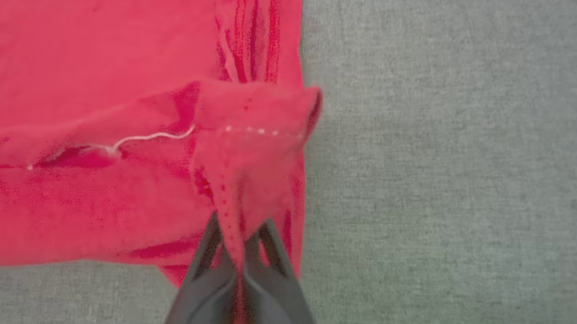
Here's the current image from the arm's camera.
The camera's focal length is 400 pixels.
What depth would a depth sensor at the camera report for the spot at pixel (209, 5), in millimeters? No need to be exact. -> 207 millimeters.
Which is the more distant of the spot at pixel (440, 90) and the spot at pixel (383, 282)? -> The spot at pixel (440, 90).
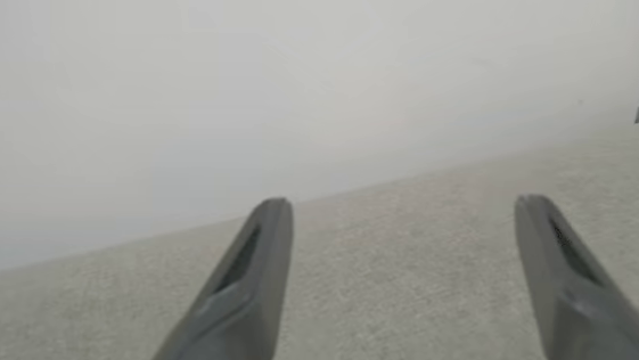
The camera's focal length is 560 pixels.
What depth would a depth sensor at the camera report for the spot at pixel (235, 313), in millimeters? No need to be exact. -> 83 millimeters.
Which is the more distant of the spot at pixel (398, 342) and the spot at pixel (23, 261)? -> The spot at pixel (23, 261).
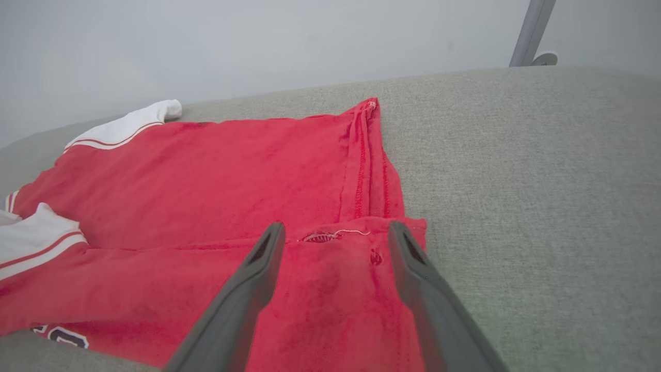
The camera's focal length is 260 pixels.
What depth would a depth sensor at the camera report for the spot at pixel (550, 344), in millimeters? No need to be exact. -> 130 millimeters.
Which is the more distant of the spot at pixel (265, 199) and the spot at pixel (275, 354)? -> The spot at pixel (265, 199).
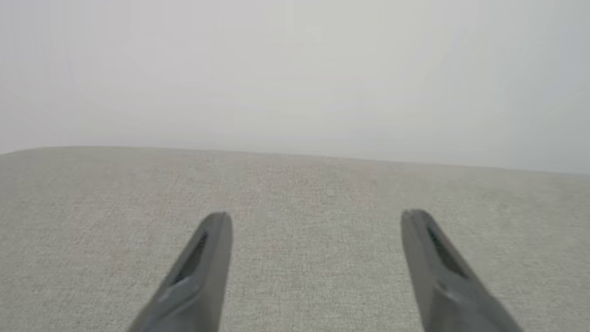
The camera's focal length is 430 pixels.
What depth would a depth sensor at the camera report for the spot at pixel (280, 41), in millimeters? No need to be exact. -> 604 millimeters.
